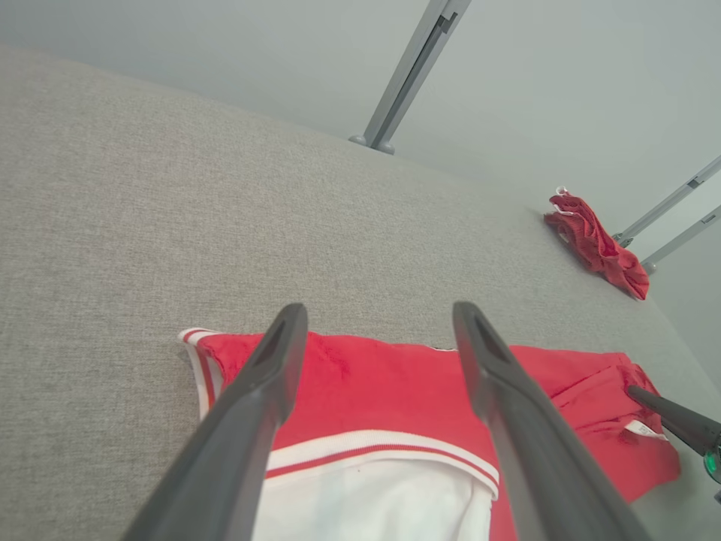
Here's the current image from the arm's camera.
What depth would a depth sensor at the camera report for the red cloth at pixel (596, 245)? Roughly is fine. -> About 48 cm.
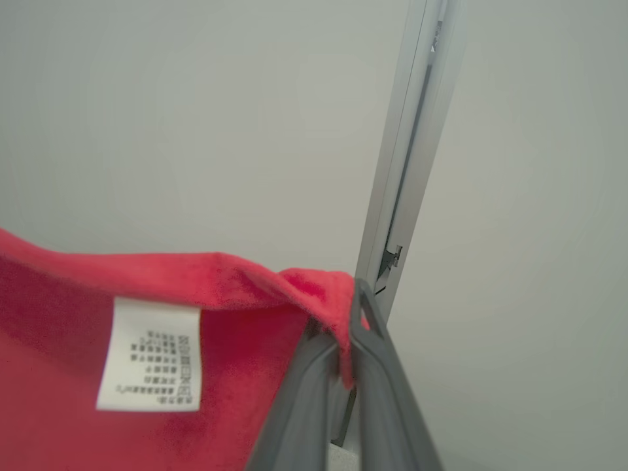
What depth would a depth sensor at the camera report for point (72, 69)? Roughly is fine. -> About 59 cm.
